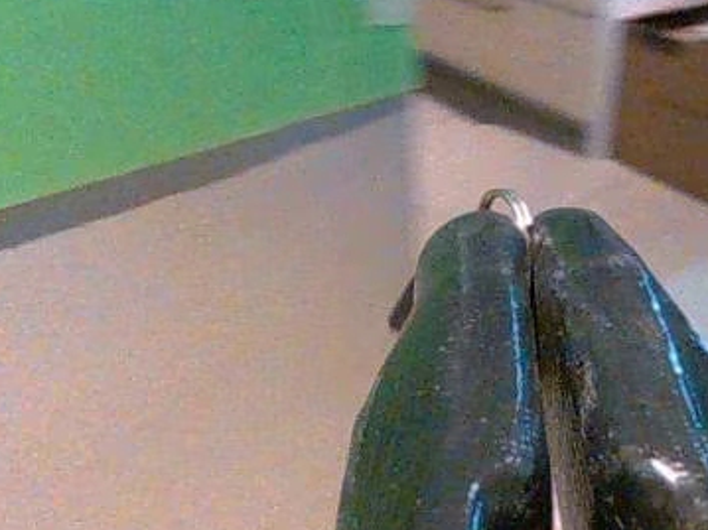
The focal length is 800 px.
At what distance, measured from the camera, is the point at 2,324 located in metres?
0.567

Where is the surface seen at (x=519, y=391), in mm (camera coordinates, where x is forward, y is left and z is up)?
(64, -13, -10)

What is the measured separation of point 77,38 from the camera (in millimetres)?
500

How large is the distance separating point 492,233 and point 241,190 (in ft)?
1.709

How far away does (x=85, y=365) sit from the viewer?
23.89 inches

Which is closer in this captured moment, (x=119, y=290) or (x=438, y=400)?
(x=438, y=400)

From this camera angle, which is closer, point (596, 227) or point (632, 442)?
point (632, 442)

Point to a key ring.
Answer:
(509, 201)

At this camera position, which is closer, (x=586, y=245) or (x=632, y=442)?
(x=632, y=442)

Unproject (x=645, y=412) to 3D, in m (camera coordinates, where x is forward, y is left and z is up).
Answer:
(0.060, -0.022, -0.011)

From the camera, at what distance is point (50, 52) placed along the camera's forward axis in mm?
497

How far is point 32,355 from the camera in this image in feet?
1.923

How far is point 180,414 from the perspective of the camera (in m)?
0.663

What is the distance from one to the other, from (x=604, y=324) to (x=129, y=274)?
550 mm

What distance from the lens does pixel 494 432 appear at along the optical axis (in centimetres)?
6.1

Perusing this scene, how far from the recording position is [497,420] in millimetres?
61
